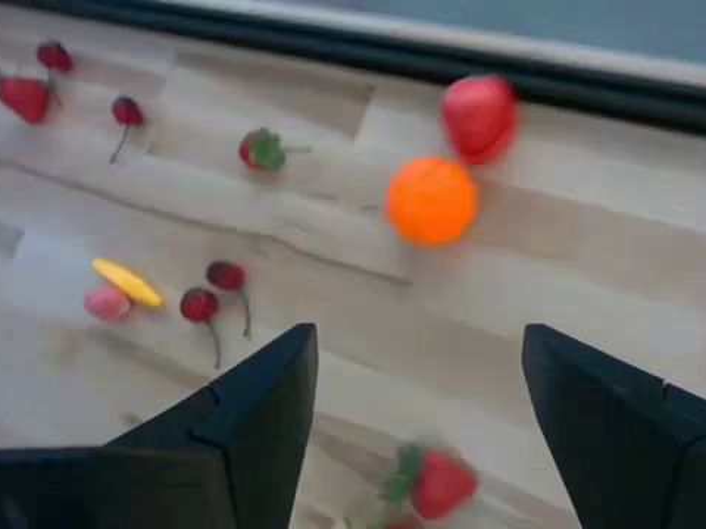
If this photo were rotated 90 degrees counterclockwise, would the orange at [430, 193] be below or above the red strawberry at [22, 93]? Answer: above
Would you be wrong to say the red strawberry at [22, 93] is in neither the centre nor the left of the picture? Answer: yes
